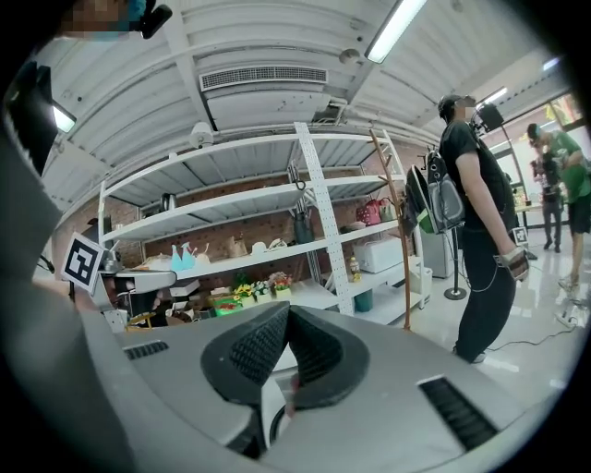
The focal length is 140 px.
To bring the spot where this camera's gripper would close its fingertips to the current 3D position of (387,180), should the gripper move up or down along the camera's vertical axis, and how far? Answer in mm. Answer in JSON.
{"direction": "up", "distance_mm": 429}

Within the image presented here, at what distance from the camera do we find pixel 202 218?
3.711 ft

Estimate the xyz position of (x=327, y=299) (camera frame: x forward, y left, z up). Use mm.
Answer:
(935, -254, -450)

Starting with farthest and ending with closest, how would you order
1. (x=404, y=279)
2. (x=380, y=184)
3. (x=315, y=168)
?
(x=404, y=279)
(x=380, y=184)
(x=315, y=168)

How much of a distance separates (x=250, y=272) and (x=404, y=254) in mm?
1406

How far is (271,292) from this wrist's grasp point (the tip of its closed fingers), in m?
1.230

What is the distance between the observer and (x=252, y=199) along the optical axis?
2.950 feet

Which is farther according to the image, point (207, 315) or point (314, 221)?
point (314, 221)

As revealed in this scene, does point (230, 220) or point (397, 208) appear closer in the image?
point (397, 208)

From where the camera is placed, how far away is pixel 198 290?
1.249m

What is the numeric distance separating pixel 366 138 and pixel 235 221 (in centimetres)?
156.4

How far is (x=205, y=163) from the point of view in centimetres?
98.7

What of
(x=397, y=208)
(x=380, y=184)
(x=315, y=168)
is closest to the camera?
(x=397, y=208)

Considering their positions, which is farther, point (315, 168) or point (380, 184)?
point (380, 184)

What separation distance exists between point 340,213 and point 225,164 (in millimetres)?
1363

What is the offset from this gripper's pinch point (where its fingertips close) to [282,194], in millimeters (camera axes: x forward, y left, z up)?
(837, 60, 346)

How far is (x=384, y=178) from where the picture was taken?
2.595 ft

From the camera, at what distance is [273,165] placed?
135.1cm

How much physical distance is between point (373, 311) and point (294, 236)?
116.0cm

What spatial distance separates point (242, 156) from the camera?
41.40 inches

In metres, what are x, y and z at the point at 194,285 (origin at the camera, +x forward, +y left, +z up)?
(1.198, 0.975, -0.483)

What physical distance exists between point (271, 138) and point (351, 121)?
1457 mm

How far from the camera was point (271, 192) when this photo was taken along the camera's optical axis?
878 millimetres

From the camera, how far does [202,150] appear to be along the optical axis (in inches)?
32.04

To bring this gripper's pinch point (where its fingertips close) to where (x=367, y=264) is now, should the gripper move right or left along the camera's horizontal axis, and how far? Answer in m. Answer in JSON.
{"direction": "right", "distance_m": 0.691}

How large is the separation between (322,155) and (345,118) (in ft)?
2.977

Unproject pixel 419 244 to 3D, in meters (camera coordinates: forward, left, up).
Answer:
(1.113, -1.278, -0.075)
